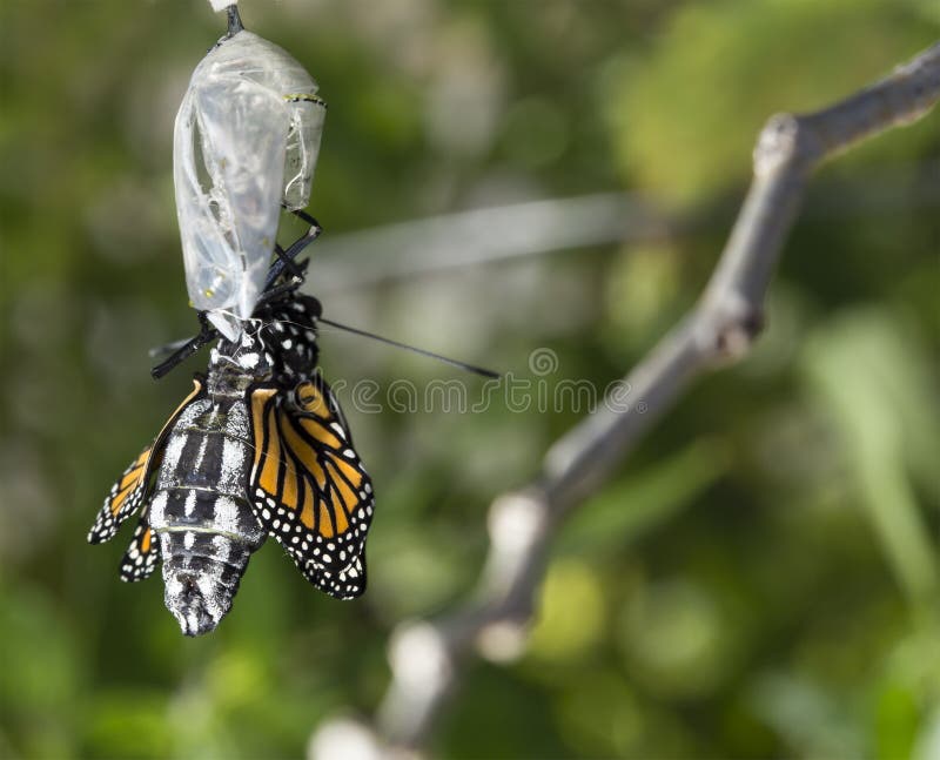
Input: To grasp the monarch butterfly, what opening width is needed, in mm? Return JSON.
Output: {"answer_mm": 21}
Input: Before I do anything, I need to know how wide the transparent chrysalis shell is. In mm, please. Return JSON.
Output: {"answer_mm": 12}
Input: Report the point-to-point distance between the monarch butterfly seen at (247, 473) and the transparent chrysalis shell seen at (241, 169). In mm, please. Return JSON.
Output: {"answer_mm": 28}
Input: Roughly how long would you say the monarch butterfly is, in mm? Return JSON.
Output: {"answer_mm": 33}
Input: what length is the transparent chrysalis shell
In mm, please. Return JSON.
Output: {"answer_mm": 25}
